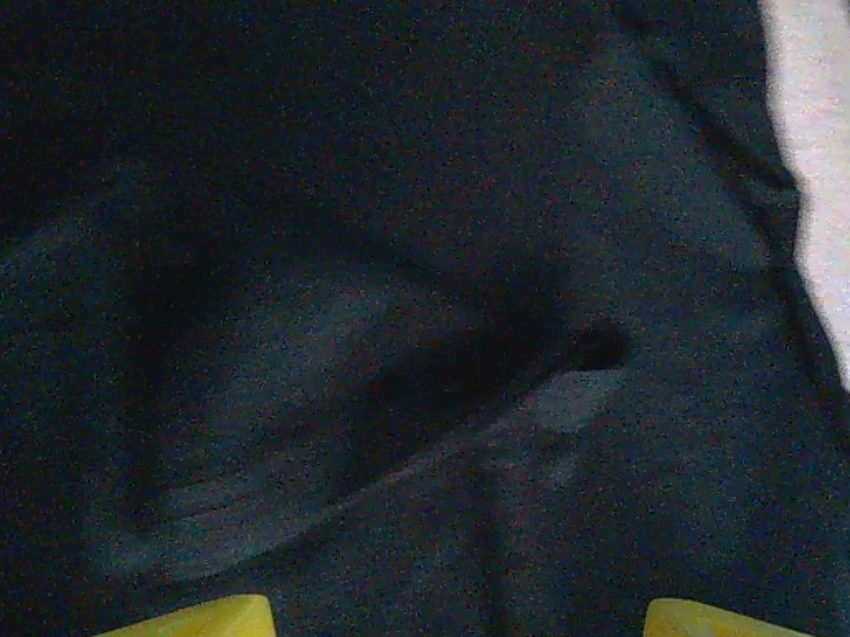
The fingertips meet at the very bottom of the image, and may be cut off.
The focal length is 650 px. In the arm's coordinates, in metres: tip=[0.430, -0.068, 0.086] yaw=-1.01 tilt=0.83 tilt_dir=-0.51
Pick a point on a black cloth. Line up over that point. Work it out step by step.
Black cloth: pixel (395, 320)
Where the gripper would land: (256, 530)
Offset right in the image ≈ 0.043 m
Offset up in the image ≈ 0.045 m
Image right, in the arm's axes = (cos(yaw), sin(yaw)) = (cos(-1.01), sin(-1.01)) = (0.532, -0.847)
Image up, in the arm's axes = (-sin(yaw), cos(yaw)) = (0.847, 0.532)
Move = offset right · image right + offset up · image up = 0.043 · (0.532, -0.847) + 0.045 · (0.847, 0.532) = (0.061, -0.012) m
New position = tip + move = (0.430, -0.068) + (0.061, -0.012) = (0.491, -0.080) m
Length of the move = √(0.061² + (-0.012)²) = 0.062 m
Lined up before the move (within 0.02 m)? 0.062 ≥ 0.02, so no
